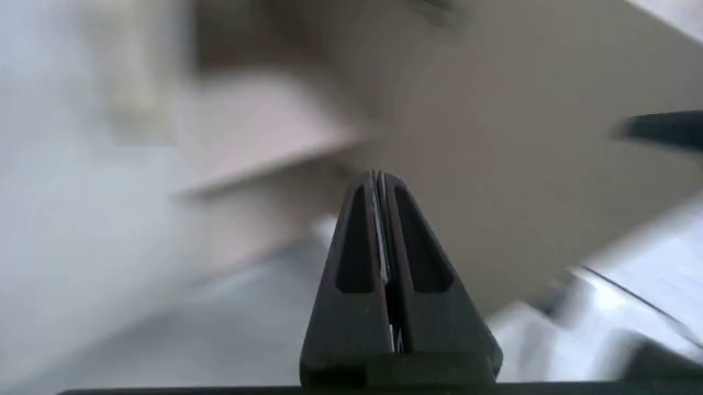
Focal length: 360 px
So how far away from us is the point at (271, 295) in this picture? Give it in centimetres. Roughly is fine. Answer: 85 cm
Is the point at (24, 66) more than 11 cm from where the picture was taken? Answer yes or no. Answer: yes
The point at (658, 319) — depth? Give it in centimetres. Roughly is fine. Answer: 102 cm
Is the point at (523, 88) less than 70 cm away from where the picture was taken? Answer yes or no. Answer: yes
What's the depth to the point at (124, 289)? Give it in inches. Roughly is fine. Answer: 21 in
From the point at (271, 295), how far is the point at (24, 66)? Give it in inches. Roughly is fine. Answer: 27 in
